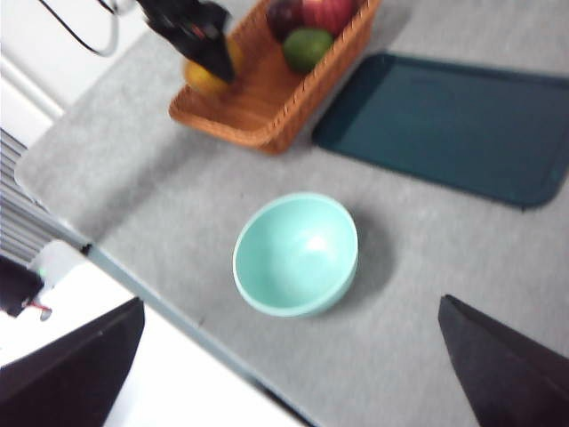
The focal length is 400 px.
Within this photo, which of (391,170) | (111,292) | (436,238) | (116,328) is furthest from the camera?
(111,292)

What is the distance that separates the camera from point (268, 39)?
1.963 ft

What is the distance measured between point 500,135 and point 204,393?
385 mm

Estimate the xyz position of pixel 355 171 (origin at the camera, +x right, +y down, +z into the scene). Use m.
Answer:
(0.071, -0.046, 0.451)

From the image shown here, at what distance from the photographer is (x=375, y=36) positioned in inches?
21.83

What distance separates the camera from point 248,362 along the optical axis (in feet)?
1.249

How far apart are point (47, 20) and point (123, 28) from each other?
243 millimetres

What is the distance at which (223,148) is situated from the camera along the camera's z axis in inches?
21.55

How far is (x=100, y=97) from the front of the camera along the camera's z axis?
735mm

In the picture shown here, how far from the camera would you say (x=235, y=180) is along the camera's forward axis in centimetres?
50.9

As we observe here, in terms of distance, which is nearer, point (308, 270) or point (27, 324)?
point (308, 270)

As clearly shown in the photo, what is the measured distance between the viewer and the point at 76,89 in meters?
1.377

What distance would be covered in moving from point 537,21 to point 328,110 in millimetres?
260

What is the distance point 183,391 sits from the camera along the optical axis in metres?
0.391

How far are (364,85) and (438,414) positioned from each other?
37.3cm

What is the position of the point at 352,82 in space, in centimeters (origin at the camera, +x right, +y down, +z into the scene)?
(7.9, -16.8, 51.9)
